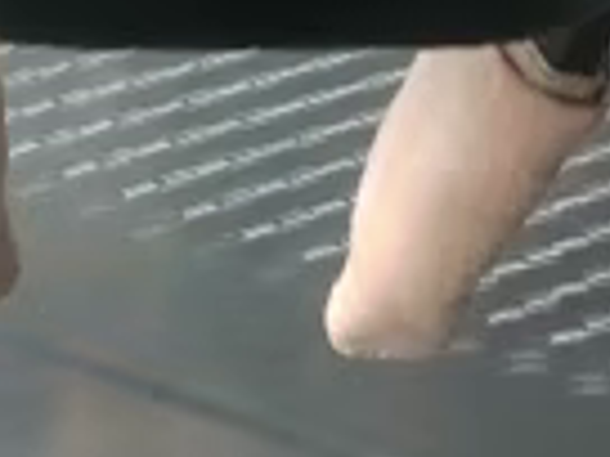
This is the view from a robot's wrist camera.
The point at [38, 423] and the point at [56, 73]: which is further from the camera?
point at [56, 73]
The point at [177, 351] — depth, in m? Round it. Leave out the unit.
0.40
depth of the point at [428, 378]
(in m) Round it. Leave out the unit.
0.42
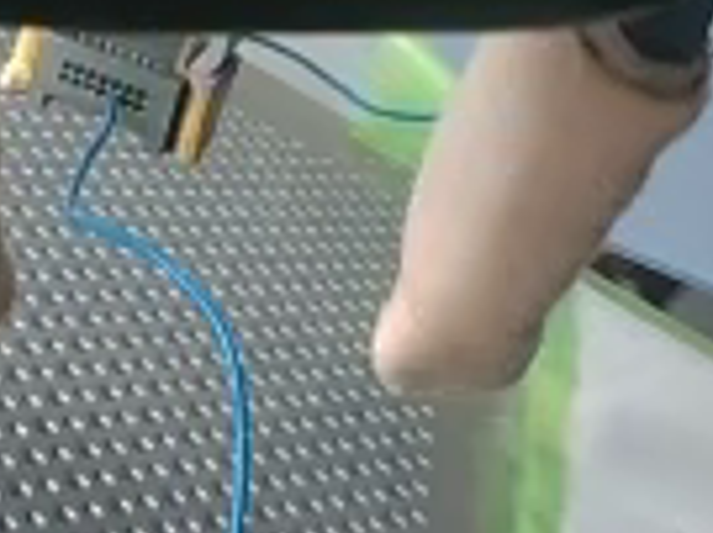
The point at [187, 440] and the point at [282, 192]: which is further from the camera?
point at [282, 192]
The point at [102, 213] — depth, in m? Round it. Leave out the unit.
0.78
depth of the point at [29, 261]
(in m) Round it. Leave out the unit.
0.72
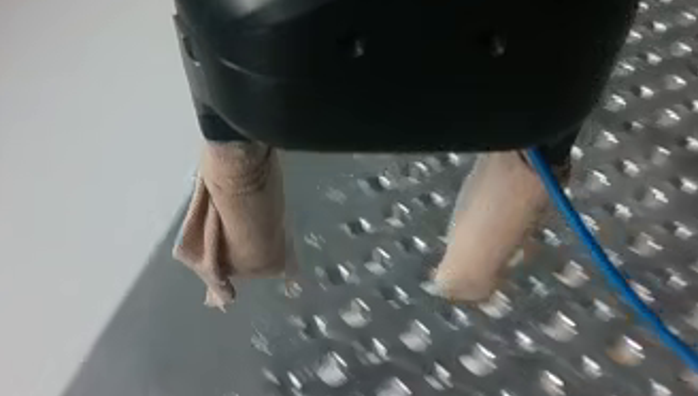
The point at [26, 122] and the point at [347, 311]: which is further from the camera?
point at [26, 122]
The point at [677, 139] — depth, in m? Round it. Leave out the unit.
0.25
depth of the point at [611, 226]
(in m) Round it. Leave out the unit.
0.23
